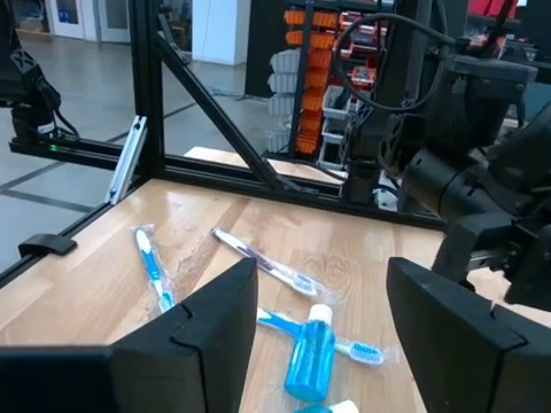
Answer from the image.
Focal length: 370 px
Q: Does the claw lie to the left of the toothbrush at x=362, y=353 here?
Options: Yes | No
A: Yes
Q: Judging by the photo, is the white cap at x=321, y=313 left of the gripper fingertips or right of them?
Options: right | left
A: right
